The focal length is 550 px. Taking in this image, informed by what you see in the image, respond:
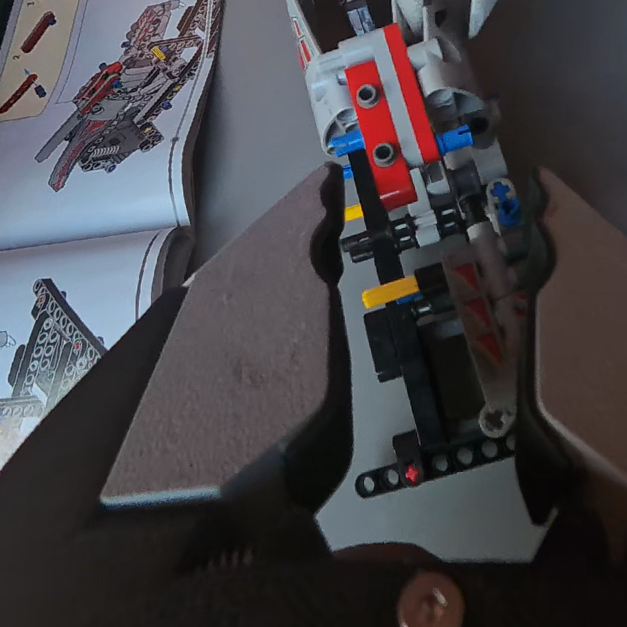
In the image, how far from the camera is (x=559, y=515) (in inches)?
2.41

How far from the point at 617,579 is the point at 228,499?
0.042 m

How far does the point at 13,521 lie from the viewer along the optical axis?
74mm

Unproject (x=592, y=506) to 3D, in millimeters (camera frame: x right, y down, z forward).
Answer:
(34, 23, 65)

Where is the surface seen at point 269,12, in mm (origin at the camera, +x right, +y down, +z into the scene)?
(-19, -150, 265)

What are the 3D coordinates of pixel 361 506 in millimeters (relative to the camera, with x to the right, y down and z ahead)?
(21, 62, 200)

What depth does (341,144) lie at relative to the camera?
136 mm

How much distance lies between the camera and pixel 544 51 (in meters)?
0.206

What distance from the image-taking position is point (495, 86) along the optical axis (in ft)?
0.693

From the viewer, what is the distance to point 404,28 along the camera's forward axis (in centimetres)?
13.8

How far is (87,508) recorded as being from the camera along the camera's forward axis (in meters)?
0.073

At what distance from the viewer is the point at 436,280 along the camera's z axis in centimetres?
14.0

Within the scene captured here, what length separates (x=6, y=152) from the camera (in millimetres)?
283
